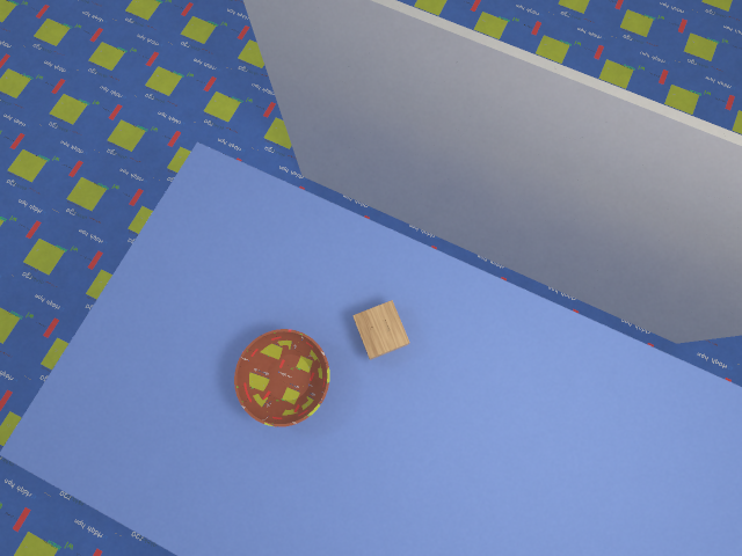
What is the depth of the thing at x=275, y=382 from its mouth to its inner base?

~6 centimeters

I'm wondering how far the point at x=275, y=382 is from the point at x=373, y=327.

~23 centimeters

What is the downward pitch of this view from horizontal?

~77 deg

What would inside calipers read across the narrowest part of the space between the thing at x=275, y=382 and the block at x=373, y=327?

~8 centimeters

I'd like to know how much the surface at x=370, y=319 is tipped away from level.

~0 deg

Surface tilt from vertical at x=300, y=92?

~0 deg

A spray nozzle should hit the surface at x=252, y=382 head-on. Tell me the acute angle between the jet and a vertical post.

~53 deg

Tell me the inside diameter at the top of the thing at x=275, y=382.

~17 centimeters

